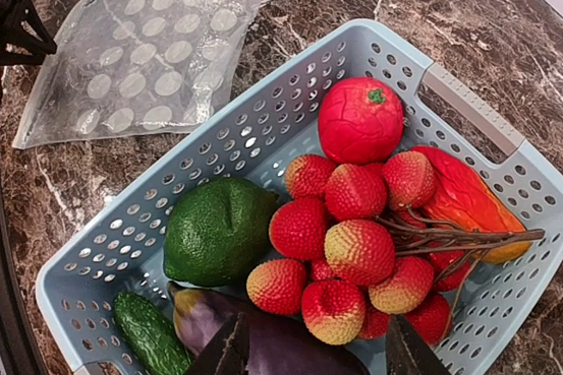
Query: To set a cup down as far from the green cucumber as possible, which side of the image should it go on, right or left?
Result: Right
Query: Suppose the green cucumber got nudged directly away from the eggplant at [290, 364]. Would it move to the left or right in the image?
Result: Left
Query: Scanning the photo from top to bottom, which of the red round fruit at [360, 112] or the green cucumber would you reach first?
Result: The red round fruit
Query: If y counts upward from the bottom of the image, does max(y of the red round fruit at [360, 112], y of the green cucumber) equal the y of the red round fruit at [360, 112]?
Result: Yes
